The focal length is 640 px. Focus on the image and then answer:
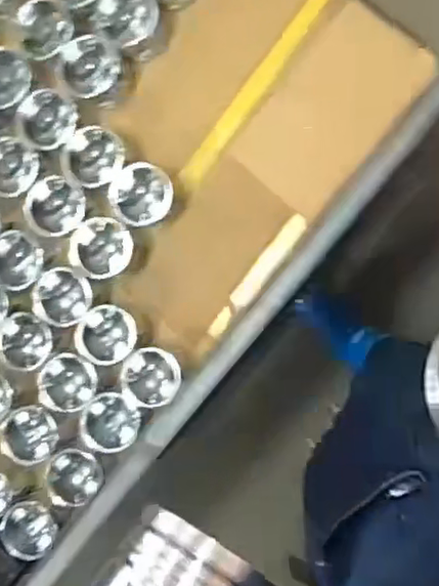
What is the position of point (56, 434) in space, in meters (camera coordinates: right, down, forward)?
(-0.273, 0.239, 1.078)

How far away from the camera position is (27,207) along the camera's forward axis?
1029mm

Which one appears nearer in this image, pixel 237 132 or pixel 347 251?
pixel 237 132

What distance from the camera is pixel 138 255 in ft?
3.60

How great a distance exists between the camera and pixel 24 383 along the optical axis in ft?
3.62

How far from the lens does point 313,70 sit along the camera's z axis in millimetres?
1010

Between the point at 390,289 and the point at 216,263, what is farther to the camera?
the point at 390,289

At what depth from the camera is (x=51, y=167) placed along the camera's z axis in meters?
1.12

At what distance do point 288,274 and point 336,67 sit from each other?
0.53 meters

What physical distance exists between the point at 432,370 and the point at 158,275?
772 millimetres

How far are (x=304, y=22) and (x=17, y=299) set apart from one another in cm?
66.4

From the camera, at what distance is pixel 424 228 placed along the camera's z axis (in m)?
1.36

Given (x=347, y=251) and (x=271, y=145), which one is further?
(x=347, y=251)

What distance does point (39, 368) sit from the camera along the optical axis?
41.58 inches

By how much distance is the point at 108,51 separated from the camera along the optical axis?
103.2 cm

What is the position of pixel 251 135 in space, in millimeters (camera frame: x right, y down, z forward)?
(52, -256, 1052)

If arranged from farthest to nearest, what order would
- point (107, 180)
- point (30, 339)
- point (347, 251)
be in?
point (347, 251)
point (30, 339)
point (107, 180)

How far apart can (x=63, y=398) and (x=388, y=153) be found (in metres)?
0.71

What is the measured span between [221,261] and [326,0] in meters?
0.44

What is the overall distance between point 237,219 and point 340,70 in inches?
11.05

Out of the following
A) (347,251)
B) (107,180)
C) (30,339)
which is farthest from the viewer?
(347,251)

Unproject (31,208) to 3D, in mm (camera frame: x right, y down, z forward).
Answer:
(-297, -133, 1027)

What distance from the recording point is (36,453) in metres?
1.07
